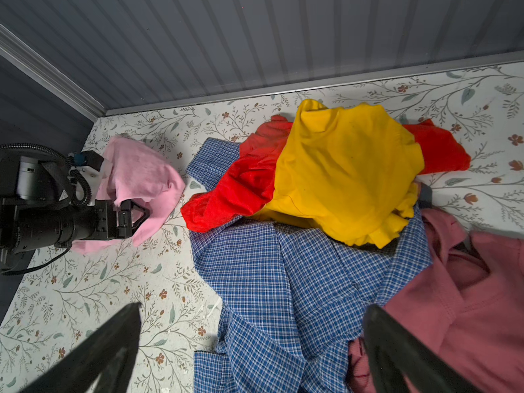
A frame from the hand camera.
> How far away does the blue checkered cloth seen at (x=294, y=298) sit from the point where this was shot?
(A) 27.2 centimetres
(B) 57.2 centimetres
(A)
